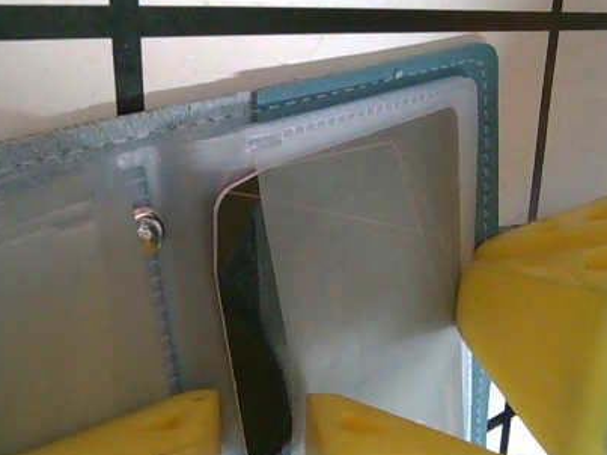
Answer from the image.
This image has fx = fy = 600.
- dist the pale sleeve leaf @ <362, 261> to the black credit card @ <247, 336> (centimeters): 2.6
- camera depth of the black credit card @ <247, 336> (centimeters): 9.5
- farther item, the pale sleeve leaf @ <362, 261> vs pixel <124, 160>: pale sleeve leaf @ <362, 261>
